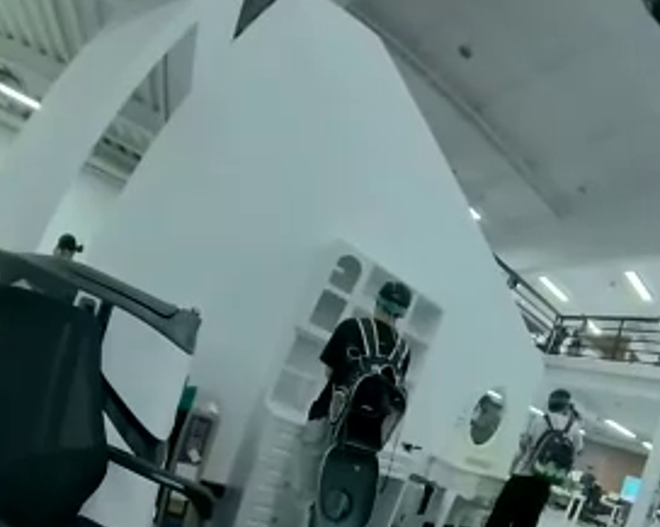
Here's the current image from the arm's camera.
the spot at pixel (602, 251) camera distance (cm)	596
camera distance difference the spot at pixel (321, 161) vs the spot at pixel (212, 382) (cm)	43
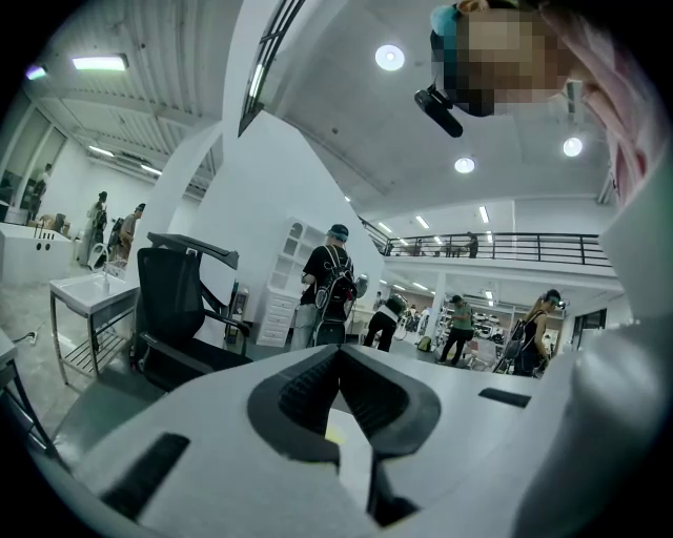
the spot at pixel (243, 239) camera distance (cm)	215
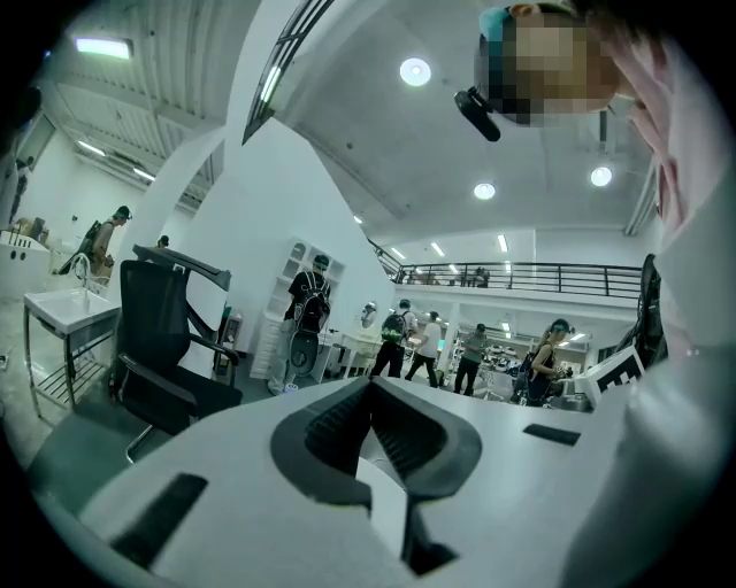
the spot at pixel (307, 263) camera distance (cm)	242
